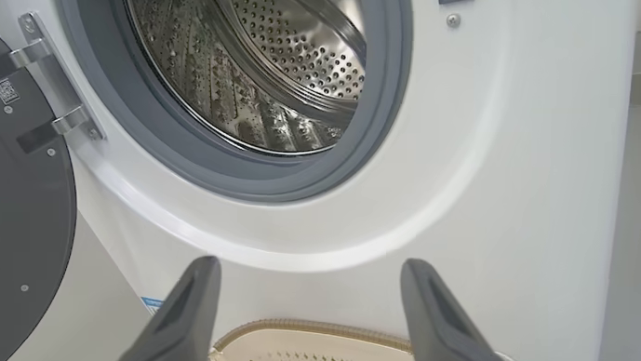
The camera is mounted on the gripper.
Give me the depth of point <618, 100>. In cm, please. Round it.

26

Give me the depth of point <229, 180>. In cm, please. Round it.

45

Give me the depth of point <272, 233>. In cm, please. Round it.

47

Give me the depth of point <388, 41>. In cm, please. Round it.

31

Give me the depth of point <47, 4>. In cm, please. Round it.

41

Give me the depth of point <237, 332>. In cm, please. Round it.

53

